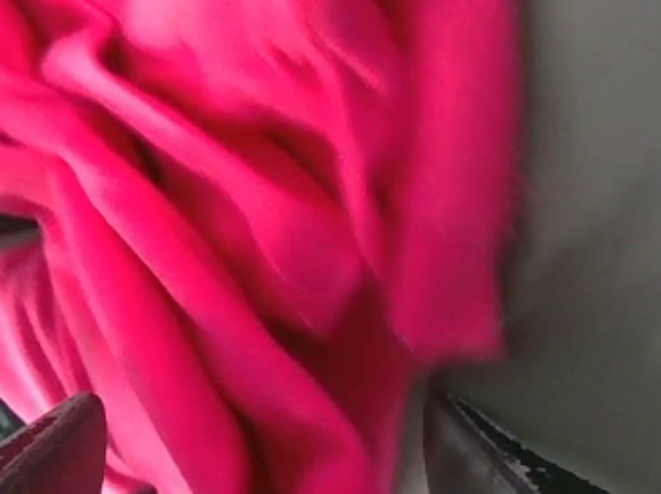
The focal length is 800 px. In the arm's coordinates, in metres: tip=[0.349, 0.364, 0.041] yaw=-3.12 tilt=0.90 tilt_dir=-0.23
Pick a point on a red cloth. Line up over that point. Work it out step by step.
Red cloth: pixel (206, 39)
Going straight down, the gripper lands at: (264, 407)
Gap right in the picture ≈ -0.015 m
Gap up in the picture ≈ 0.065 m
Picture right, in the arm's axes = (cos(yaw), sin(yaw)) = (cos(-3.12), sin(-3.12)) = (-1.000, -0.022)
Picture up, in the arm's axes = (-sin(yaw), cos(yaw)) = (0.022, -1.000)
Move = gap right × picture right + gap up × picture up = -0.015 × (-1.000, -0.022) + 0.065 × (0.022, -1.000) = (0.016, -0.065) m
Target = tip + move = (0.349, 0.364) + (0.016, -0.065) = (0.365, 0.299) m
Length of the move = √(0.016² + (-0.065)²) = 0.067 m
Already lined up (within 0.02 m)? 0.067 ≥ 0.02, so no
